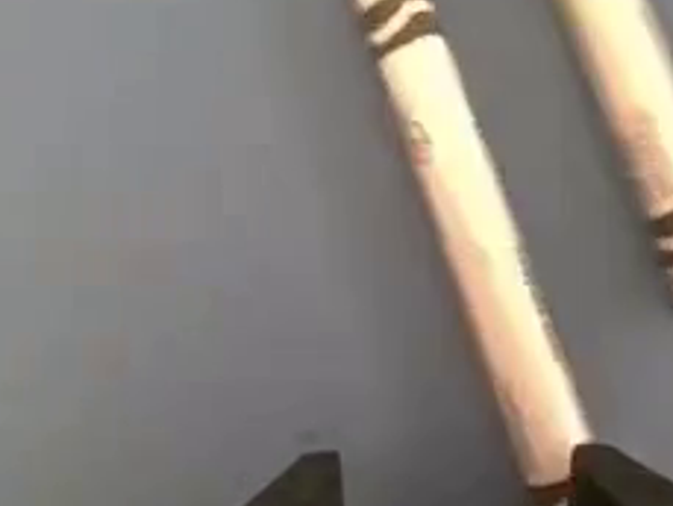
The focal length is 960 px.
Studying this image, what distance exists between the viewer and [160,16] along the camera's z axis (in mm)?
126

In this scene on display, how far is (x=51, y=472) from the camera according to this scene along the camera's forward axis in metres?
0.117

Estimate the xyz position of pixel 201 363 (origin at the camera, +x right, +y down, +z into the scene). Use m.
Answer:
(-0.017, 0.014, 0.119)

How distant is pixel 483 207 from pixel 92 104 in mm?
51

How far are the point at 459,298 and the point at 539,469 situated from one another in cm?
2.3

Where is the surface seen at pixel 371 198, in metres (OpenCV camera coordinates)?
(0.005, -0.007, 0.123)

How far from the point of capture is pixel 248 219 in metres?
0.122

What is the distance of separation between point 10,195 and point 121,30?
25 mm

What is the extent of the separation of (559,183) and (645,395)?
1.15 inches

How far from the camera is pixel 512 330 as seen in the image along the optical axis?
0.116 m

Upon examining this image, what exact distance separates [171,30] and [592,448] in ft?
0.239

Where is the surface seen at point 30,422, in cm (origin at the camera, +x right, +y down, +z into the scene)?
(-3.8, 2.1, 11.8)

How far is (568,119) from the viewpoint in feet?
0.412

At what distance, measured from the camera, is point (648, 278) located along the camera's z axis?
0.123 metres

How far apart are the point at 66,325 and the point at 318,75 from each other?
0.147 feet

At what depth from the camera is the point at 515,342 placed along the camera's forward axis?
0.381 feet

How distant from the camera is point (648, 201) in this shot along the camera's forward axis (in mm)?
122

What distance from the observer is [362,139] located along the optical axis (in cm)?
12.4
